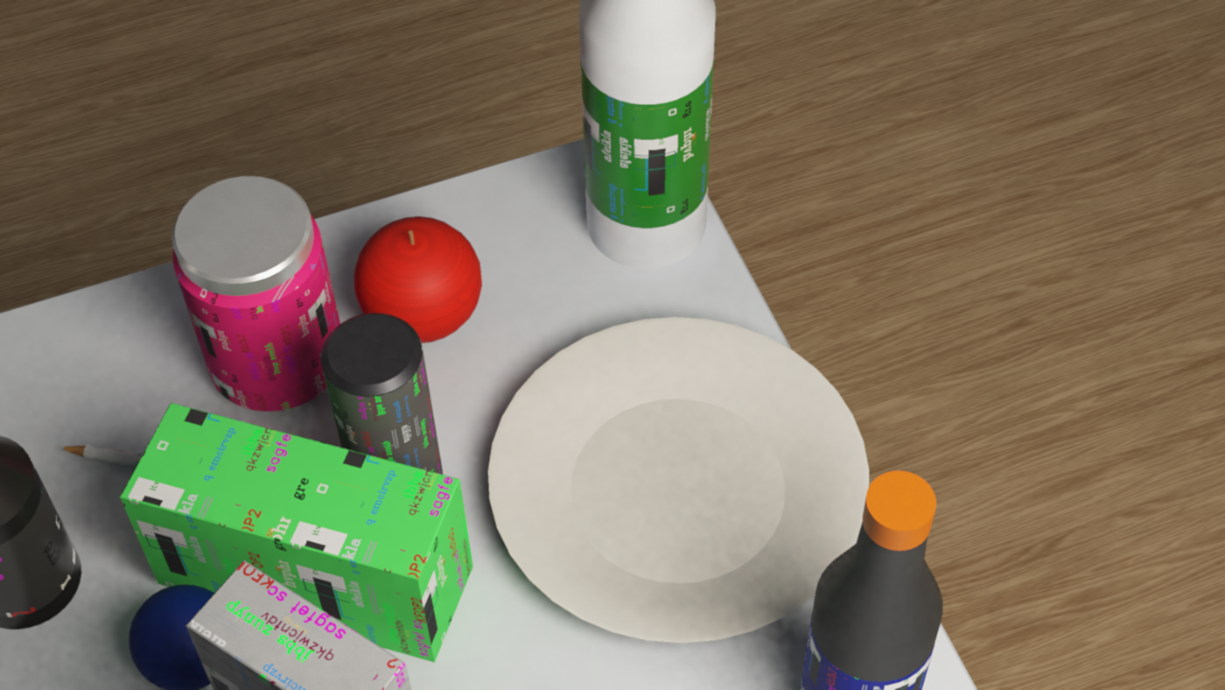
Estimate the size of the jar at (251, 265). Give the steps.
Actual span ≈ 14.3 cm
Opposite edges: (223, 179), (298, 405)
Apparent span = √((298 − 223)² + (405 − 179)²) = 238 px
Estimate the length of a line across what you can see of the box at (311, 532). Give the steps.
Actual span ≈ 18.9 cm
Opposite edges: (128, 480), (468, 577)
Apparent span = √((468 − 128)² + (577 − 480)²) = 354 px
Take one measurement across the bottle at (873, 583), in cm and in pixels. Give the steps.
Actual span ≈ 5.6 cm
Opposite edges: (821, 575), (941, 594)
Apparent span = √((941 − 821)² + (594 − 575)²) = 121 px
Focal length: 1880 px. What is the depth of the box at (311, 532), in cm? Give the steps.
Distance from the camera = focal length × actual span ÷ apparent span = 1880 × 18.9 ÷ 354 = 100.4 cm
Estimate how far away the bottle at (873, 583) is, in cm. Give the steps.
Distance from the camera = focal length × actual span ÷ apparent span = 1880 × 5.6 ÷ 121 = 87.0 cm
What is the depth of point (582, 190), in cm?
121.3
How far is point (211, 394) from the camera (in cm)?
112.4
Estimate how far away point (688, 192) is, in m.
1.129
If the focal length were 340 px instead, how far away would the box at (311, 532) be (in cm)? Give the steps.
Distance from the camera = focal length × actual span ÷ apparent span = 340 × 18.9 ÷ 354 = 18.2 cm
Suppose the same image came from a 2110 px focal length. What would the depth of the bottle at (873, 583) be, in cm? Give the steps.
Distance from the camera = focal length × actual span ÷ apparent span = 2110 × 5.6 ÷ 121 = 97.7 cm
